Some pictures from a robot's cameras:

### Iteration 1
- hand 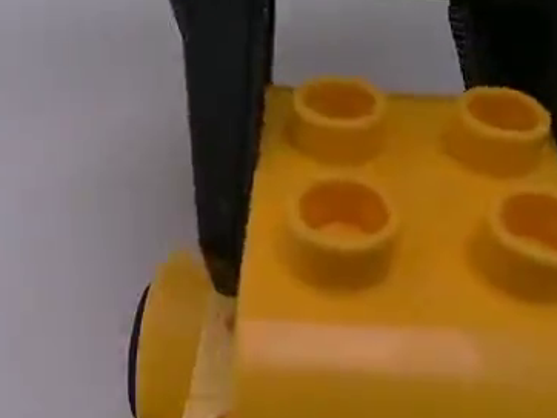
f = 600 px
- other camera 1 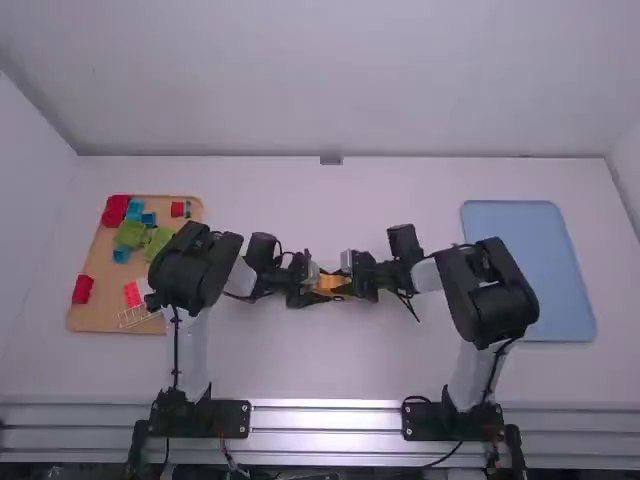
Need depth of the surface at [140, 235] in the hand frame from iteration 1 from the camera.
14.8 centimetres
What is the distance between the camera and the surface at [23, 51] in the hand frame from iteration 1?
21.7 centimetres

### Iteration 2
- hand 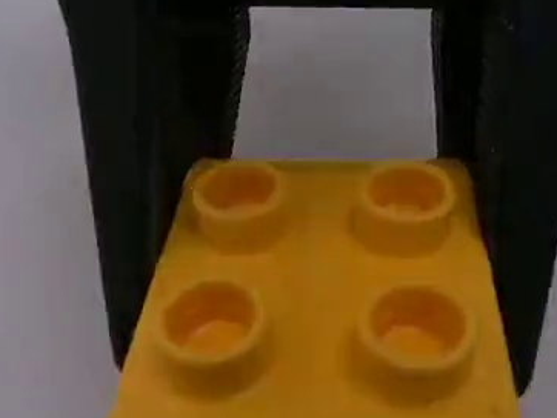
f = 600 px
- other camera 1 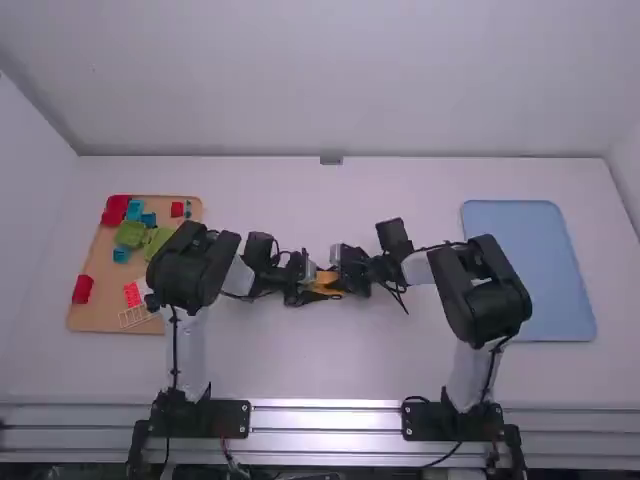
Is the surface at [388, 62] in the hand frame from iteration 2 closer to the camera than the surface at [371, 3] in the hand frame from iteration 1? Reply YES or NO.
YES
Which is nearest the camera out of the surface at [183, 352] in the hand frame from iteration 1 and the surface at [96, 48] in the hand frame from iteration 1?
the surface at [183, 352] in the hand frame from iteration 1
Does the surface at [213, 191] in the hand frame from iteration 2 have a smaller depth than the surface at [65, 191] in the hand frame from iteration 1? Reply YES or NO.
YES
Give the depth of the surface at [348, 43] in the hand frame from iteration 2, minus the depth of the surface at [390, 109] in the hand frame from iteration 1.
16.0 centimetres
